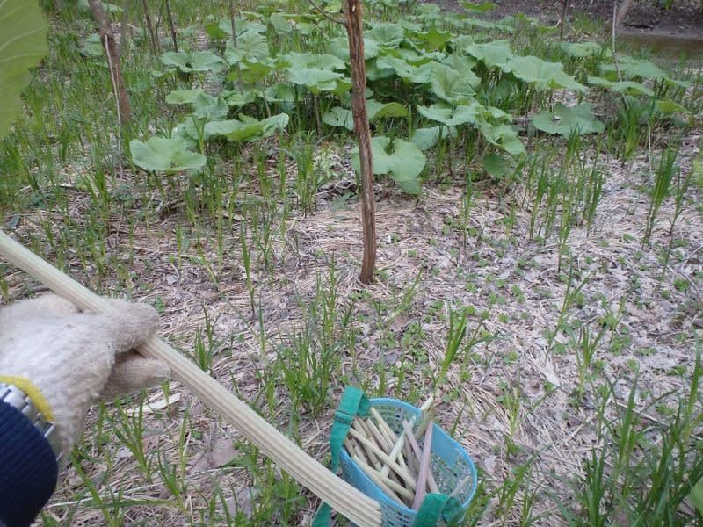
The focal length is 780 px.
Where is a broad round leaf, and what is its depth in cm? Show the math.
Position in the image: (541, 74)
Edges: (507, 62), (585, 87)
Apparent size = √((585 - 507)² + (87 - 62)²) = 82 px
True size ≈ 46.0 cm
Depth = focal length · true size / apparent size = 780 · 46.0 / 82 = 437.6 cm
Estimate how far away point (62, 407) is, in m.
2.075
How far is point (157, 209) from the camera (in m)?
3.767
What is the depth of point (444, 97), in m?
4.230
